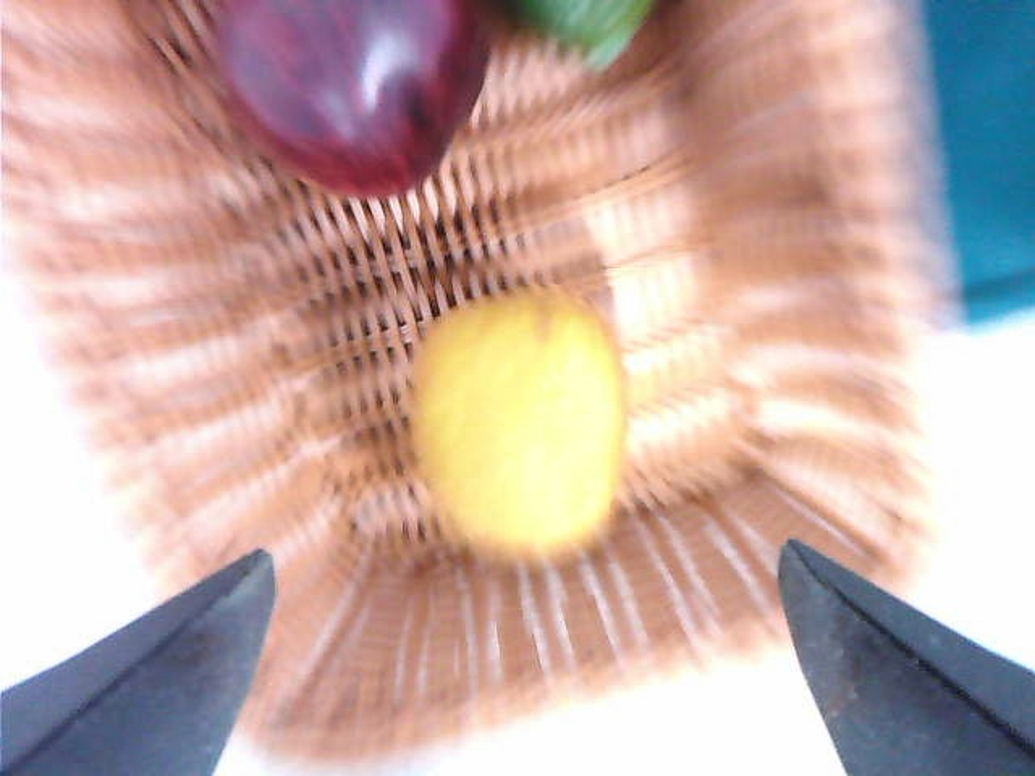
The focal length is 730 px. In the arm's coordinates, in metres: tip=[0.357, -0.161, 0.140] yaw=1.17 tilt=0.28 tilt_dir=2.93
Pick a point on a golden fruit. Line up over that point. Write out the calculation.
Golden fruit: at (518, 422)
Going straight down, the gripper lands at: (547, 488)
Gap right in the image ≈ -0.007 m
Gap up in the image ≈ 0.017 m
Image right, in the arm's axes = (cos(yaw), sin(yaw)) = (cos(1.17), sin(1.17)) = (0.390, 0.921)
Image up, in the arm's axes = (-sin(yaw), cos(yaw)) = (-0.921, 0.390)
Move = gap right · image right + gap up · image up = -0.007 · (0.390, 0.921) + 0.017 · (-0.921, 0.390) = (-0.018, 0.000) m
New position = tip + move = (0.357, -0.161) + (-0.018, 0.000) = (0.339, -0.161) m
Distance to move = √((-0.018)² + 0.000²) = 0.018 m
Already lined up (within 0.02 m)? 0.018 < 0.02, so yes
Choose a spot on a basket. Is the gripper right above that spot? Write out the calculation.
Basket: at (760, 325)
Going straight down, the gripper lands at: (547, 488)
Gap right in the image ≈ 0.058 m
Gap up in the image ≈ 0.040 m
Image right, in the arm's axes = (cos(yaw), sin(yaw)) = (cos(1.17), sin(1.17)) = (0.390, 0.921)
Image up, in the arm's axes = (-sin(yaw), cos(yaw)) = (-0.921, 0.390)
Move = gap right · image right + gap up · image up = 0.058 · (0.390, 0.921) + 0.040 · (-0.921, 0.390) = (-0.014, 0.069) m
New position = tip + move = (0.357, -0.161) + (-0.014, 0.069) = (0.343, -0.092) m
Distance to move = √((-0.014)² + 0.069²) = 0.070 m
Lined up (within 0.02 m)? 0.070 ≥ 0.02, so no
